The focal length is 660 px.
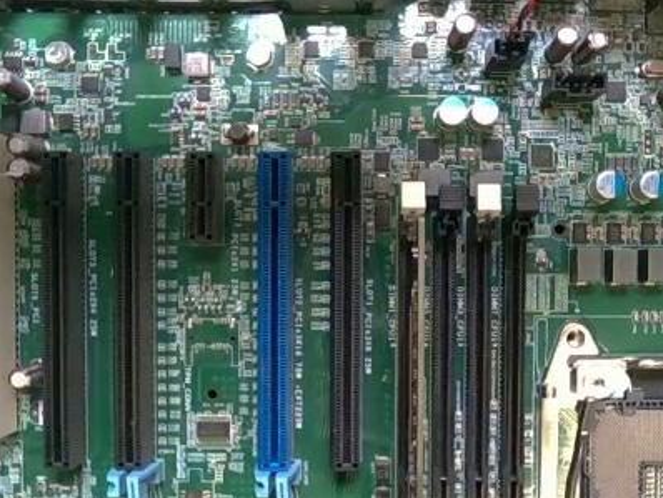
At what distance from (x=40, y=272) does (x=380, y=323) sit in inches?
3.98

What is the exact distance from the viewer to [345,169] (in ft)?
0.629

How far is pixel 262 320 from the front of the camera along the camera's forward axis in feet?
0.620

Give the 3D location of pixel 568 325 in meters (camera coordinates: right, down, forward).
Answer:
(0.071, 0.023, 0.191)

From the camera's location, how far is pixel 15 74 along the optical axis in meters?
0.194

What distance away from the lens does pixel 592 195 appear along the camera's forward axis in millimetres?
192

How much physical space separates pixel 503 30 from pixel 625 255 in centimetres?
7.5

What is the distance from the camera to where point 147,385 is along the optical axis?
7.64 inches

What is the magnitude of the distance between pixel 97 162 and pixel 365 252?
3.29 inches

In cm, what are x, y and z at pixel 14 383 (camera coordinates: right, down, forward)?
(-8.9, 3.8, 18.7)

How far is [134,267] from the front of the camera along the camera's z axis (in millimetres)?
196

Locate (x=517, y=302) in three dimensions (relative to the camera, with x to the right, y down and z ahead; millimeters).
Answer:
(55, 16, 190)

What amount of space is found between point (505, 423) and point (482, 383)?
0.014 m

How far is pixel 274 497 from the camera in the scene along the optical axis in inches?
7.56

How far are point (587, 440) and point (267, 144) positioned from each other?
0.130 metres

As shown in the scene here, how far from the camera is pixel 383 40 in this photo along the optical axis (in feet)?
0.652

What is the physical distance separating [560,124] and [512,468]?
104mm

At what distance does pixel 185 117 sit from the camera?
200mm
